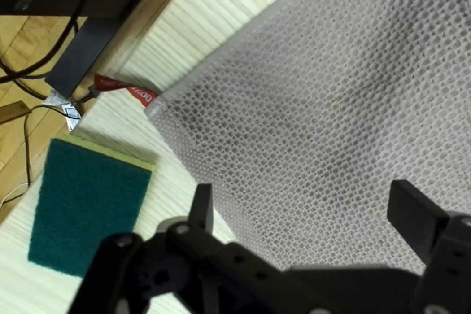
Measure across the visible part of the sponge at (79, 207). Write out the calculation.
Physical size ~ 6.9 cm
Edges: (39, 194), (133, 226)
Size in pixels = sqrt((133 - 39)**2 + (226 - 194)**2) = 99 px
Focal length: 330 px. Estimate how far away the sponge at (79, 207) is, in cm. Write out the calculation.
Distance = focal length * physical size / size in pixels = 330 * 6.9 / 99 = 23.0 cm
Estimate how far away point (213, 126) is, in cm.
23.2
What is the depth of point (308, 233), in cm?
26.7
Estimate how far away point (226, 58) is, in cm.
21.4
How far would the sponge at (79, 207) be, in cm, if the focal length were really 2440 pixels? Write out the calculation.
Distance = focal length * physical size / size in pixels = 2440 * 6.9 / 99 = 170.1 cm
